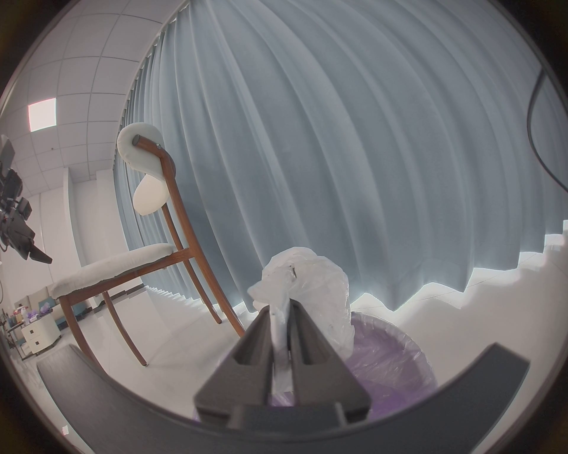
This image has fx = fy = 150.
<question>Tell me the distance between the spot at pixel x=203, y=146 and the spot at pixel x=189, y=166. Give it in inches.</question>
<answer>6.3 in</answer>
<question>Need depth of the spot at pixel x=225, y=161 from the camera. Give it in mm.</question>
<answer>483 mm</answer>
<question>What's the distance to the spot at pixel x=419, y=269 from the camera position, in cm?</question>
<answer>36.6 cm</answer>
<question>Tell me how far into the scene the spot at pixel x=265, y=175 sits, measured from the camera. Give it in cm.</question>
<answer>52.1 cm</answer>
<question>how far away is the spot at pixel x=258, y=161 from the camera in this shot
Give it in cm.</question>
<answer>51.3 cm</answer>
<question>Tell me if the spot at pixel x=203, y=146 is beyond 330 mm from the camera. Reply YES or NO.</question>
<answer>YES</answer>
